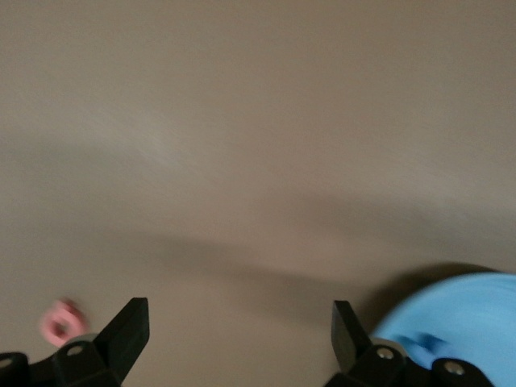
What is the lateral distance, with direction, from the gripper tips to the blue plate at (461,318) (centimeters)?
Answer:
It's 17.3 cm to the right.
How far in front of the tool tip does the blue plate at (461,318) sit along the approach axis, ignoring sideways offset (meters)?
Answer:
Looks like 0.084 m.
